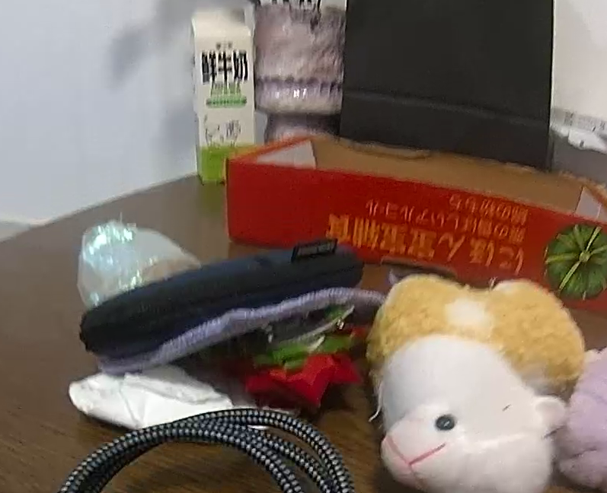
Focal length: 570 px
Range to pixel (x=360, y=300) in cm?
25.2 cm
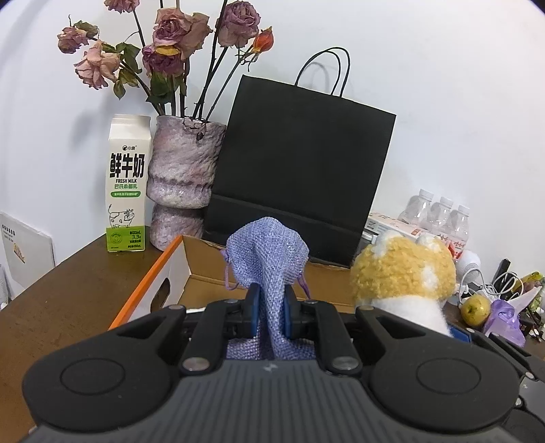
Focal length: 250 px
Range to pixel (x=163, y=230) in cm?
43.1 cm
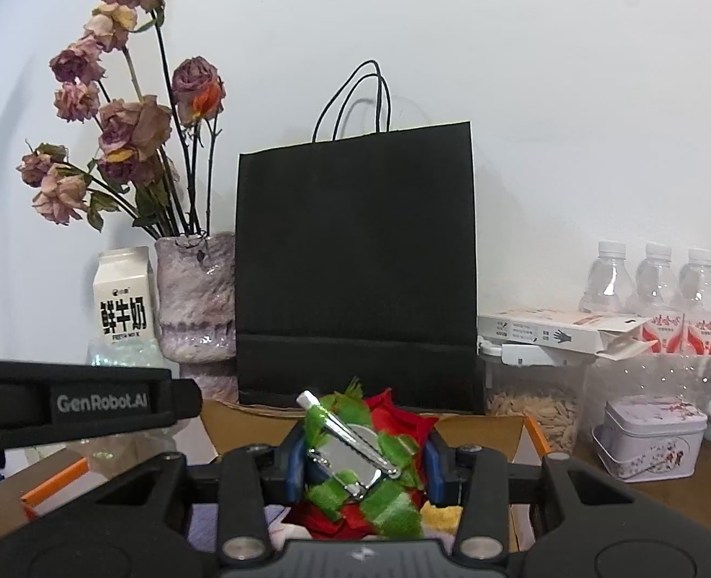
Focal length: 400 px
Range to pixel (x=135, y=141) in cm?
35.5 cm
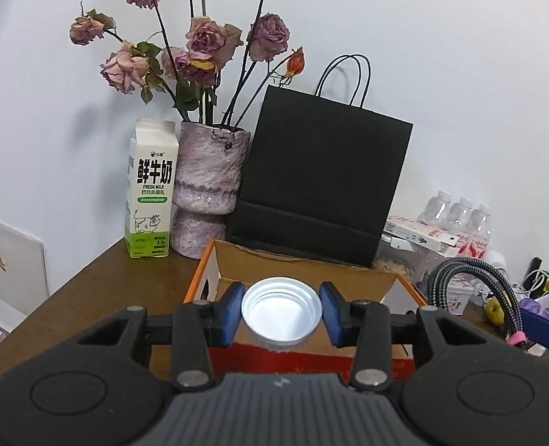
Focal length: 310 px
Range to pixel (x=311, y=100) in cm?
47.1 cm
